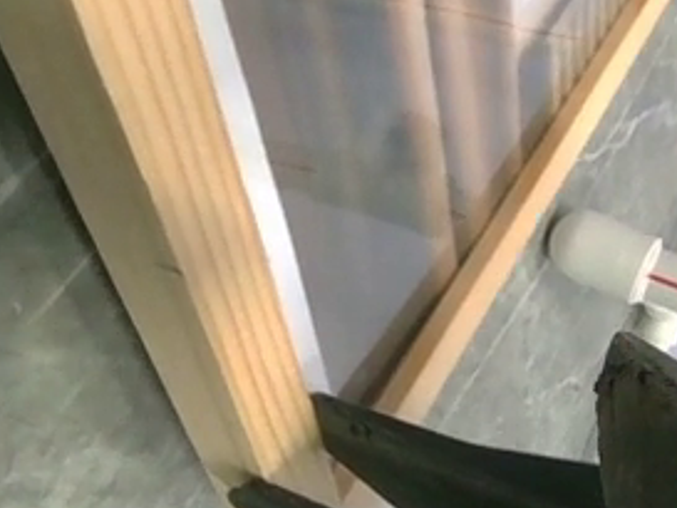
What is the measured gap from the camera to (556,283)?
0.566 meters

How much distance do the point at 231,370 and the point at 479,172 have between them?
0.507 feet

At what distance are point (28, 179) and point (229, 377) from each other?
0.173 feet

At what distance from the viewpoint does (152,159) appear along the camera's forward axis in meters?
0.168

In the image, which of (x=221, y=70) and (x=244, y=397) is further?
(x=244, y=397)

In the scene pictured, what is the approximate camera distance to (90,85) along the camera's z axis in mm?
155

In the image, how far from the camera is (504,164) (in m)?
0.355

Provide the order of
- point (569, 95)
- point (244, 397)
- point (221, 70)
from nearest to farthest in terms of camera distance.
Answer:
point (221, 70), point (244, 397), point (569, 95)

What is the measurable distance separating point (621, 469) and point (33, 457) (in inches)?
5.28

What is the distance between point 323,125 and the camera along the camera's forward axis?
0.783 ft

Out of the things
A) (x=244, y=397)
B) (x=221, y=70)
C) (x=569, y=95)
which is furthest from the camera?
(x=569, y=95)

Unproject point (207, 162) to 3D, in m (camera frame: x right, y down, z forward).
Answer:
(-0.022, -0.016, 0.181)

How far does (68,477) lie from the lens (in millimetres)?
239

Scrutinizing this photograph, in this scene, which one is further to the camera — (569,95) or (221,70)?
(569,95)

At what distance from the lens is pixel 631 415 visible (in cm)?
13.0

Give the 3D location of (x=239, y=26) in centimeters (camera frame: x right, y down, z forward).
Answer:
(-1.8, -4.2, 19.6)

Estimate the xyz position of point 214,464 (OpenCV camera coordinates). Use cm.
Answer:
(-2.8, 4.7, 23.9)

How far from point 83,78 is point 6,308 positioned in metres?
0.063

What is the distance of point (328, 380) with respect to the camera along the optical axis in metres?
0.269

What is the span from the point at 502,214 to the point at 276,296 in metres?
0.161

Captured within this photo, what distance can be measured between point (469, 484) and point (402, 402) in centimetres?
7.9

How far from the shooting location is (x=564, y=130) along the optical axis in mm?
386
